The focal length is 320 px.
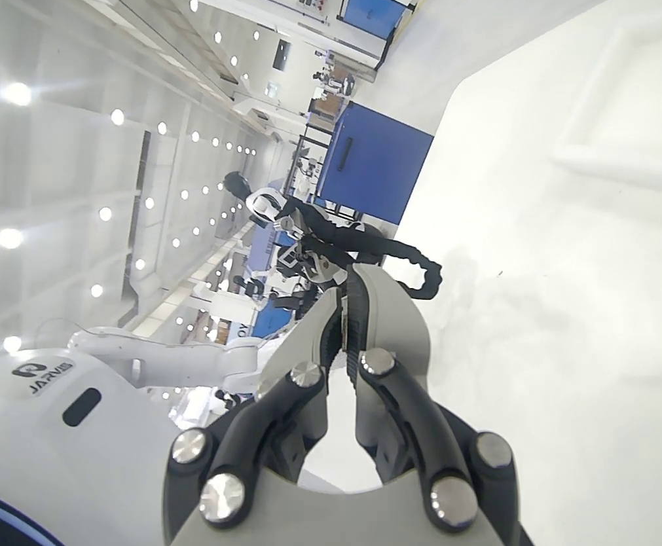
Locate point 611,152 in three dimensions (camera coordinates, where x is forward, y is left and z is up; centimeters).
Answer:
(30.2, -27.4, 11.8)

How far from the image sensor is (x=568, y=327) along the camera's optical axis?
303 mm

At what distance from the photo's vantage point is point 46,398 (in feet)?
1.141

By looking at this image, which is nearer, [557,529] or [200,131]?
[557,529]

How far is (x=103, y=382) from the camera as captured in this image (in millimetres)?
441

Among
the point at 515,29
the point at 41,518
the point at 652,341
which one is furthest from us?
the point at 515,29

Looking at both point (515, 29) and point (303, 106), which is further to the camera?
point (303, 106)

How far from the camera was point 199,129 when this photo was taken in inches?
239.05

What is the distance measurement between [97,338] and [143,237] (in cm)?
558.8

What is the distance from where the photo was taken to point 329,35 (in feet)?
16.325

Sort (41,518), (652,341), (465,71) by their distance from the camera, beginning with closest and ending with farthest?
(652,341)
(41,518)
(465,71)

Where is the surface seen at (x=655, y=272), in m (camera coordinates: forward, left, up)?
(0.247, -0.266, 0.001)

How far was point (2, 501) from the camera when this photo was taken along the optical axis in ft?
0.894

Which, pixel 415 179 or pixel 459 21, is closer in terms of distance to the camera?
pixel 415 179

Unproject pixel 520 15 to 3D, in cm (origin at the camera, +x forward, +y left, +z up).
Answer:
(179.7, -110.1, 149.8)

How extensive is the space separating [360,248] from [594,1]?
1.711 metres

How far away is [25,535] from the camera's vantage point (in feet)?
0.920

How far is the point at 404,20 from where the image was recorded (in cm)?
478.7

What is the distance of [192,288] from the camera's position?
638.7cm

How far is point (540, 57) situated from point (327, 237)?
0.438m

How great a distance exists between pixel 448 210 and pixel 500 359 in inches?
13.79

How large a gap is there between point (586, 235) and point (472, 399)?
221 mm

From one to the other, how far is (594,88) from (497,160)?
203 mm
